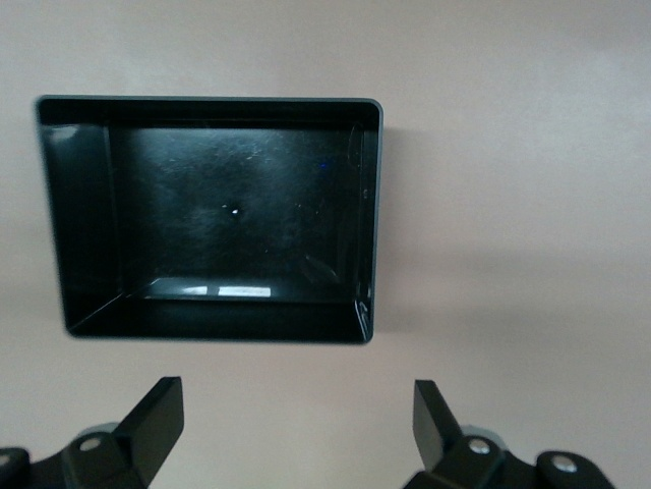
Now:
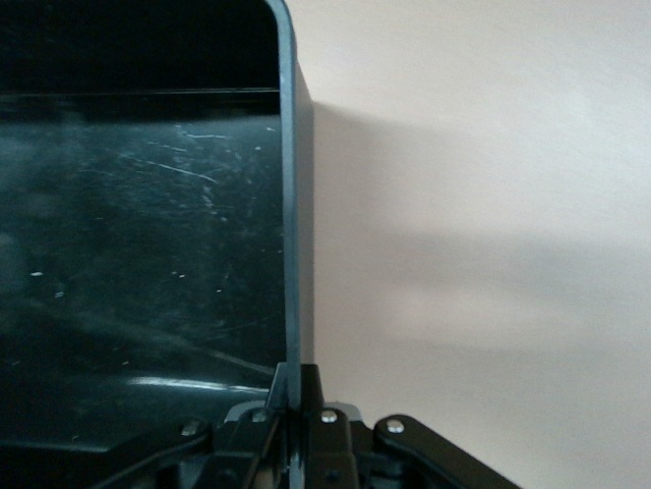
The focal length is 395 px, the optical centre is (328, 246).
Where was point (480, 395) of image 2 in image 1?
[428, 260]
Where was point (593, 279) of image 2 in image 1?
[475, 197]
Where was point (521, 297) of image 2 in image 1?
[442, 208]
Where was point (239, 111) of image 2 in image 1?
[305, 129]
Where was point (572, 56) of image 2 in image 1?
[453, 95]
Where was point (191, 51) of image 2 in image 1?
[298, 109]
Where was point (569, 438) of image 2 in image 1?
[473, 278]
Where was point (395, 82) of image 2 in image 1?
hidden
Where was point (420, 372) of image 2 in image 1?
[398, 250]
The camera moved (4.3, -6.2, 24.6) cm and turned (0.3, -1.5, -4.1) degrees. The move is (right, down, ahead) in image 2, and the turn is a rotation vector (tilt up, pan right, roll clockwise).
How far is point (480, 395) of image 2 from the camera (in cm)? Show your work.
In image 1: (428, 260)
Lens distortion: small
With the camera's turn undone = (428, 260) rotated by (-0.3, 1.5, 4.1) degrees = (438, 270)
Disparity in y = 270 − 395 = -125 px
Pixels from centre = 270 − 246 = 24 px
Depth = (focal length × move down − pixels from centre × move ahead) / disparity = (395 × (-6.2) − 24 × 24.6) / (-125) = (-2449 − 590.4) / (-125) = -3039.4 / (-125) = 24.3 cm
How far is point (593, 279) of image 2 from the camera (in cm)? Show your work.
In image 1: (475, 197)
Lens distortion: small
With the camera's turn undone = (475, 197) rotated by (-0.3, 1.5, 4.1) degrees = (490, 210)
Disparity in x = 490 − 593 = -103 px
Pixels from centre = 490 − 328 = 162 px
Depth = (focal length × move right − pixels from centre × move ahead) / disparity = (395 × 4.3 − 162 × 24.6) / (-103) = (1698.5 − 3985.2) / (-103) = -2286.7 / (-103) = 22.2 cm
